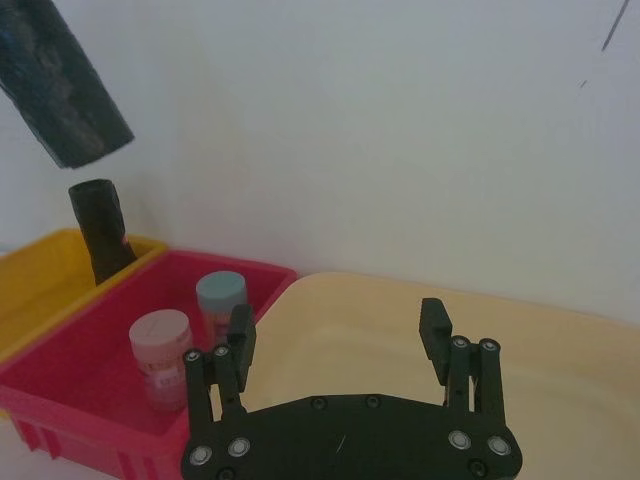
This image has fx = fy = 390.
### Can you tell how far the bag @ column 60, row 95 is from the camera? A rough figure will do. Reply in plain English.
Looks like 9 in.

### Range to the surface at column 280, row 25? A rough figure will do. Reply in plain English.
Somewhere near 14 in.

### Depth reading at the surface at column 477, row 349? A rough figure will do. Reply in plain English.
I'd estimate 6 in.

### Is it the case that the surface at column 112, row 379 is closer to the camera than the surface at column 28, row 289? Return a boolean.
True

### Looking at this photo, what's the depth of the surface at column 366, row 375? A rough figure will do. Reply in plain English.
Close to 15 in.

